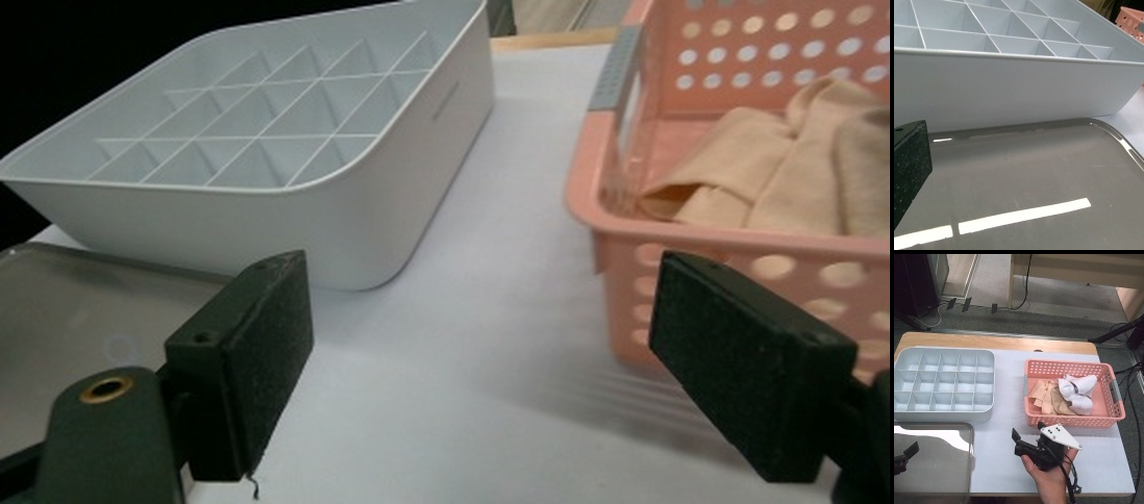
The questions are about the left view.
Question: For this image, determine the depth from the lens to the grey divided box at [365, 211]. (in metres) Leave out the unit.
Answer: 0.214

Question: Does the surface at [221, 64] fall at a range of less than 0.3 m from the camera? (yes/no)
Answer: no

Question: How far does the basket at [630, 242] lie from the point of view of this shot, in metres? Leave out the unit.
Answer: 0.134

